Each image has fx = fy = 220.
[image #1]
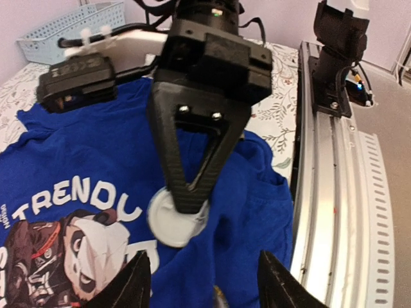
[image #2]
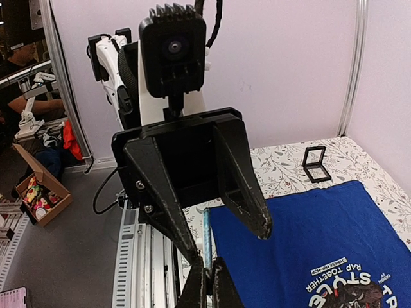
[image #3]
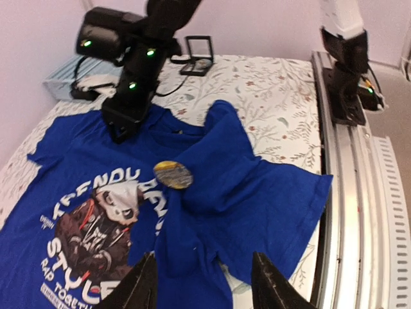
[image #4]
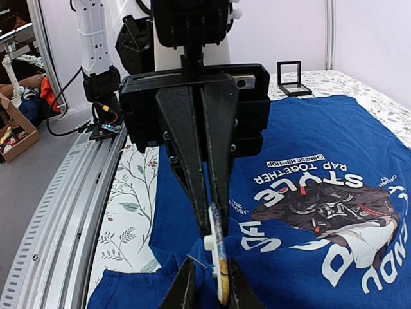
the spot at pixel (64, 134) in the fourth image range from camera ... 51.3 centimetres.
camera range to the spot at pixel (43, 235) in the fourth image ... 24.0 centimetres.
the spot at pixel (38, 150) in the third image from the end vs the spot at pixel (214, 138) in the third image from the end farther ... The spot at pixel (38, 150) in the third image from the end.
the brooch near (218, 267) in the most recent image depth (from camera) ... 7.4 centimetres.
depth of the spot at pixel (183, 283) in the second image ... 37.8 centimetres.
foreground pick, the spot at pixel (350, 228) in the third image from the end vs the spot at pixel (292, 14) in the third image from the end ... The spot at pixel (350, 228) in the third image from the end.
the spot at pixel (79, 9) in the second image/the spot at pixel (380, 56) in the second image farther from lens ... The spot at pixel (380, 56) in the second image.
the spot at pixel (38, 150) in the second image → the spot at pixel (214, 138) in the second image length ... 79.1 centimetres.
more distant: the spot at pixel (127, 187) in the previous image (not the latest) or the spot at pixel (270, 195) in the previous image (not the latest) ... The spot at pixel (127, 187) in the previous image (not the latest).
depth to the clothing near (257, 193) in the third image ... 27.5 centimetres.
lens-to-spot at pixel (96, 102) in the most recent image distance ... 46.5 centimetres.
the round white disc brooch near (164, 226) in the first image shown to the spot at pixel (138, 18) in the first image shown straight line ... 68.1 centimetres.
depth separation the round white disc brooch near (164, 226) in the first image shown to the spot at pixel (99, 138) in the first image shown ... 13.0 centimetres.
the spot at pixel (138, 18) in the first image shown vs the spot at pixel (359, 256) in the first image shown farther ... The spot at pixel (138, 18) in the first image shown.
